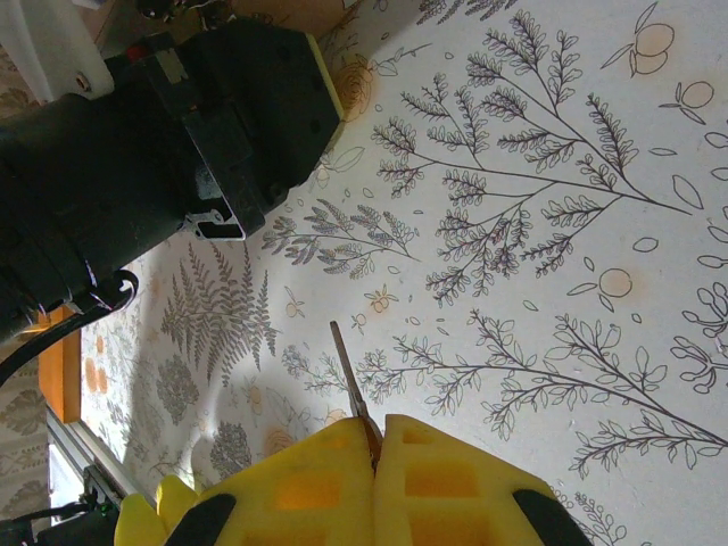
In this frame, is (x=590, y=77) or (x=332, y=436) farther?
(x=590, y=77)

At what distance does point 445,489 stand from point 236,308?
9.08 inches

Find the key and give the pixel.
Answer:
[350, 390]

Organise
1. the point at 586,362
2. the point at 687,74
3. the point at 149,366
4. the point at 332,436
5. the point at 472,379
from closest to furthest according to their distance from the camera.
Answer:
the point at 332,436
the point at 687,74
the point at 586,362
the point at 472,379
the point at 149,366

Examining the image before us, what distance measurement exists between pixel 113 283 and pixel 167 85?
0.07 m

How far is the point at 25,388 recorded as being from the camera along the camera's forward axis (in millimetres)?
638

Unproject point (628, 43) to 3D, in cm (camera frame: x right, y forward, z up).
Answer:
(7.6, 12.8, 6.7)

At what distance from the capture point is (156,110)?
5.39 inches

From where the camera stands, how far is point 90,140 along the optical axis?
132 millimetres

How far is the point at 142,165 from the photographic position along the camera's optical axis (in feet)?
0.46

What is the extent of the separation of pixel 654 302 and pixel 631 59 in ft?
0.23

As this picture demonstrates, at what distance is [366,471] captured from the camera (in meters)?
0.07

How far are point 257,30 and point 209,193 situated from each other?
0.06 m

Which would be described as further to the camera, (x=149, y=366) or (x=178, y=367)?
(x=149, y=366)

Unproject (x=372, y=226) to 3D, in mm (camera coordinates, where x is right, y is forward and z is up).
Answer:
(2, 200, 20)

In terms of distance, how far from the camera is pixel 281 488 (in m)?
0.07

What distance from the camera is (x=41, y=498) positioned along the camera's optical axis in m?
0.67

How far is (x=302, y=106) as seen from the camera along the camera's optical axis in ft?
0.55
